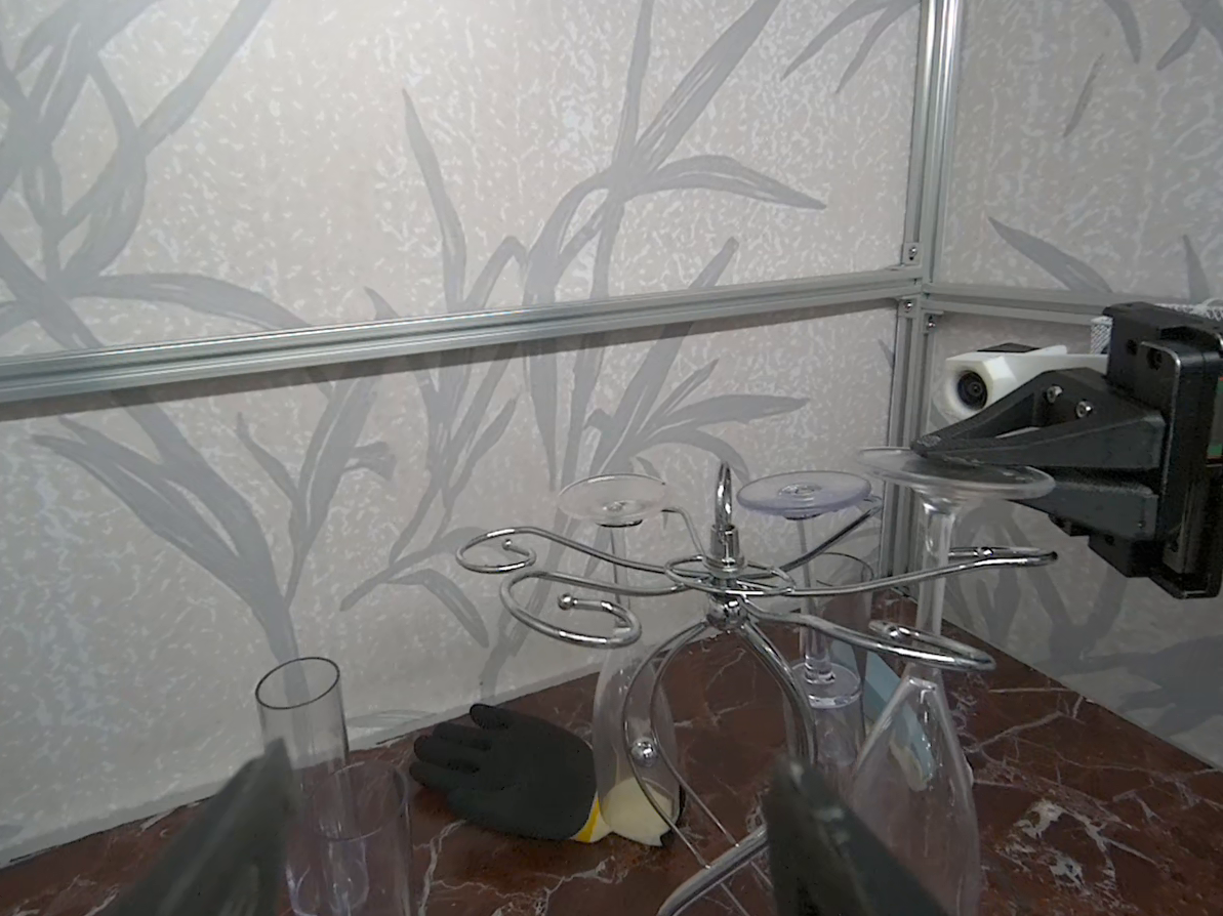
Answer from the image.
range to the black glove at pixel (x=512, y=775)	0.606 metres
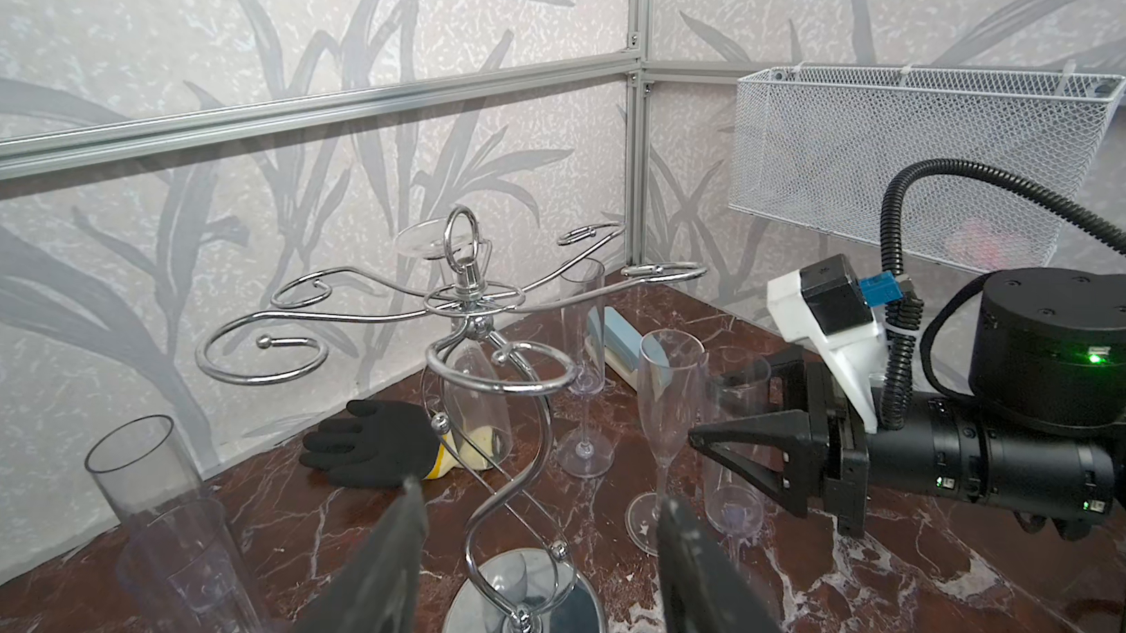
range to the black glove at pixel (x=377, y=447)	0.562 metres
